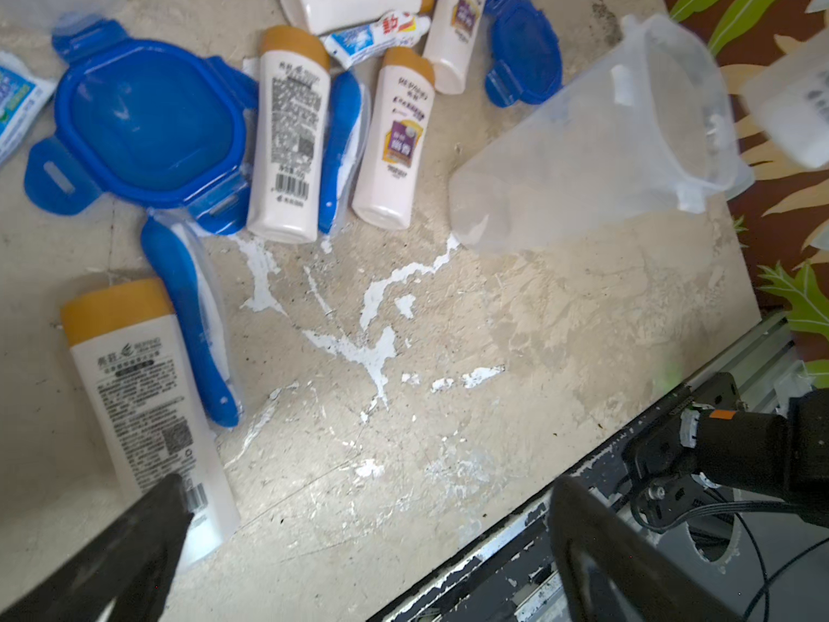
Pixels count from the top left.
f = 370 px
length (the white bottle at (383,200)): 122 millimetres
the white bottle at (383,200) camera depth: 225 millimetres
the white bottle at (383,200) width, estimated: 36 millimetres
